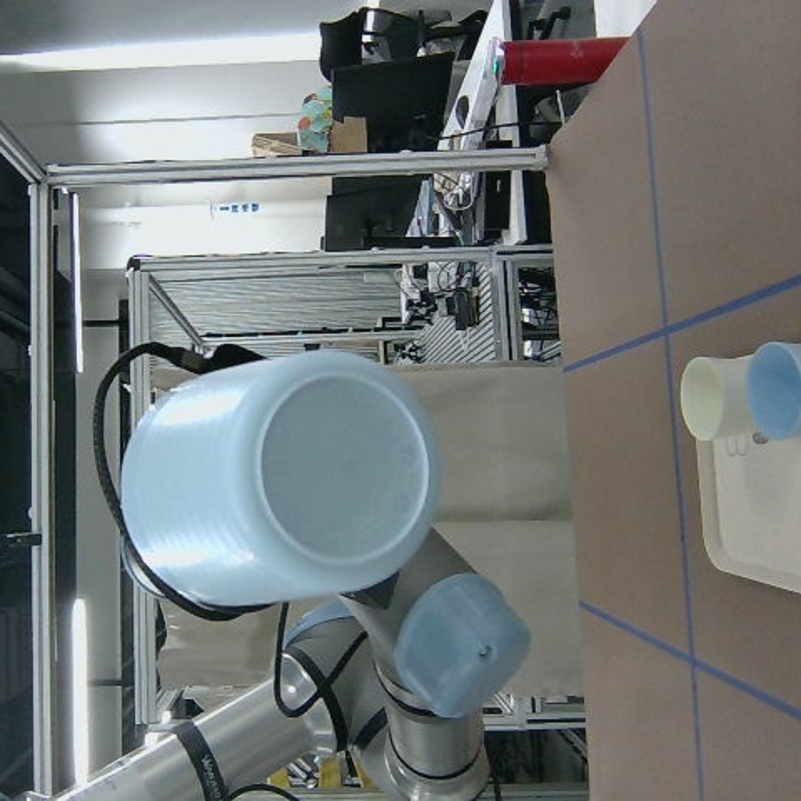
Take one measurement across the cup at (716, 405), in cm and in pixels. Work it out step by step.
Actual size: about 7.3 cm
Edges: (713, 358), (719, 438)
Size in the image = sqrt((719 - 713)^2 + (438 - 358)^2) = 80 px
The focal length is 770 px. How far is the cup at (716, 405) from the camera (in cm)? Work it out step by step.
Distance = focal length * actual size / size in the image = 770 * 7.3 / 80 = 70.3 cm
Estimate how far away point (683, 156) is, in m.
0.90
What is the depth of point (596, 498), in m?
1.21
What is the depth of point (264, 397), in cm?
27.7
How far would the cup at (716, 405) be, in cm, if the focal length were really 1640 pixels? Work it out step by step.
Distance = focal length * actual size / size in the image = 1640 * 7.3 / 80 = 149.7 cm
